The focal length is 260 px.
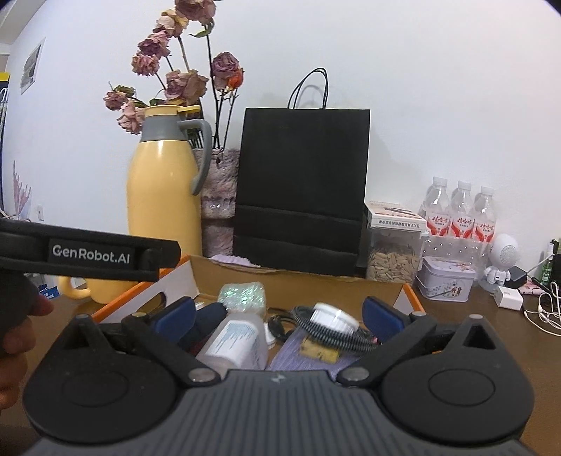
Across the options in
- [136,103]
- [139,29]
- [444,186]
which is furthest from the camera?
[139,29]

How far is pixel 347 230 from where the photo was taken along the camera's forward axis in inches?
18.34

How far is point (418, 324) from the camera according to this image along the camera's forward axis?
0.079m

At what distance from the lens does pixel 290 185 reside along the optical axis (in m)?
0.487

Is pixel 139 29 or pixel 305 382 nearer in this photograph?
pixel 305 382

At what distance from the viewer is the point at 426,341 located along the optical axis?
2.92 inches

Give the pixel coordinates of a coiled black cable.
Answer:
[330,333]

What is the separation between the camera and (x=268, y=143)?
0.485 meters

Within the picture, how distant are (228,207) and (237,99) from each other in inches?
10.93

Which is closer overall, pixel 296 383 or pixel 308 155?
pixel 296 383

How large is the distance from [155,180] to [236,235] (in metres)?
0.216

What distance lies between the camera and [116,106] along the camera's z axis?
499 millimetres

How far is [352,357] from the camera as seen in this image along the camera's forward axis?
182 mm

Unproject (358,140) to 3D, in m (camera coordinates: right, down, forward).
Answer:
(0.137, -0.164, 0.421)

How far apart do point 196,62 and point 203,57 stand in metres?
0.023

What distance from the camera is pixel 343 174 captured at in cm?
44.7

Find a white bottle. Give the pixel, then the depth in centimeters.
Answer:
(235, 342), 20.7 centimeters

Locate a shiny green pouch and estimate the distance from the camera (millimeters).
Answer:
(244, 296), 314 millimeters

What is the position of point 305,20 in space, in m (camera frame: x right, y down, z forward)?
(0.063, -0.523, 0.480)

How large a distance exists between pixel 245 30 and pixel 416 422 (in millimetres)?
758
